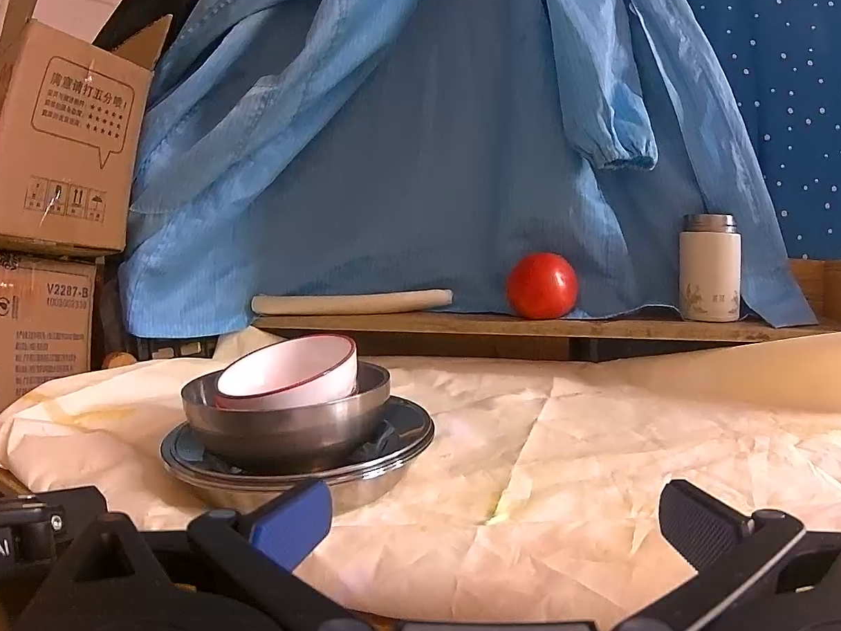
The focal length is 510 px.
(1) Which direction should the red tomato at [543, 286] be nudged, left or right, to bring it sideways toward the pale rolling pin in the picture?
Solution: left
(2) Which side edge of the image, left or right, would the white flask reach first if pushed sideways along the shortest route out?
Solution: right
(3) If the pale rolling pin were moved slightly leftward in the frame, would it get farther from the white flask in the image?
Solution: yes
